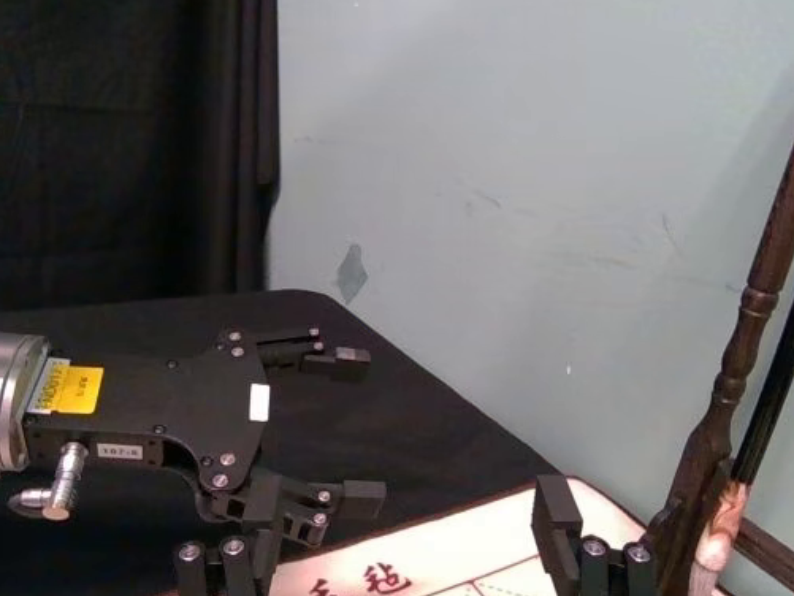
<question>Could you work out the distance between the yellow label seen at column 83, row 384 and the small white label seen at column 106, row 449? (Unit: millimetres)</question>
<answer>That's roughly 30 millimetres.</answer>
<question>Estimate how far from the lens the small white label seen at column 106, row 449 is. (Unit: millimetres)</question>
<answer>I'd estimate 255 millimetres.</answer>
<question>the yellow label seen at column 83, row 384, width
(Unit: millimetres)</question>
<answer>Around 15 millimetres, I'd say.</answer>
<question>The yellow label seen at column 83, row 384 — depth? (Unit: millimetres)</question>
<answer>264 millimetres or so.</answer>
